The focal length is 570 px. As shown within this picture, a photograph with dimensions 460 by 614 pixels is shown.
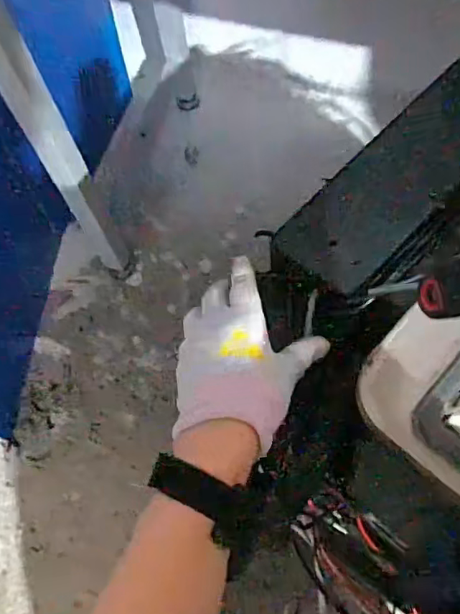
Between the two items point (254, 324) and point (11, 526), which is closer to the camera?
point (254, 324)

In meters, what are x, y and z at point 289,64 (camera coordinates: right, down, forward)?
(0.137, -0.536, 1.293)

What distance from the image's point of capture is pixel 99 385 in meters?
1.06

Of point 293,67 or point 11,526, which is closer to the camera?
point 11,526

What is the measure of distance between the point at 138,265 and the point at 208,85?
0.47 metres

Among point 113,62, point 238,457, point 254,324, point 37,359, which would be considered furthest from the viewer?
point 113,62

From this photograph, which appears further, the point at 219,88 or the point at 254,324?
the point at 219,88

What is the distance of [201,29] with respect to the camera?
4.114 ft

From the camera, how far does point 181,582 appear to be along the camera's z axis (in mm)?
351

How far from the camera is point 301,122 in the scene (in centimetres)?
141.5

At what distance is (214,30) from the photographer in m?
1.26

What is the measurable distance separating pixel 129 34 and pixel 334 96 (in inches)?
18.40

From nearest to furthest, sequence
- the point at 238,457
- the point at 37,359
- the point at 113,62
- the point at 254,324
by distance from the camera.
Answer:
the point at 238,457
the point at 254,324
the point at 37,359
the point at 113,62

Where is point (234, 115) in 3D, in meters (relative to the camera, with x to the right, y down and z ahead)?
(0.016, -0.452, 1.388)

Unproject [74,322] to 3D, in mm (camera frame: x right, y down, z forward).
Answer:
(-286, 32, 1104)

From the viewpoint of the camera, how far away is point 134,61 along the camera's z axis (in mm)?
1348

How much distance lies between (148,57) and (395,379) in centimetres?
119.0

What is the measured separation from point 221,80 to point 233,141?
0.479ft

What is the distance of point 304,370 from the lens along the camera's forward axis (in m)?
0.41

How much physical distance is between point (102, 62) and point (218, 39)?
0.25 meters

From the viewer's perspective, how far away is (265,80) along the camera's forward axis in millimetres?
1349

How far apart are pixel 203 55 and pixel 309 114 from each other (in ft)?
0.93

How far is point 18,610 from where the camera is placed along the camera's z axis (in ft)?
2.97
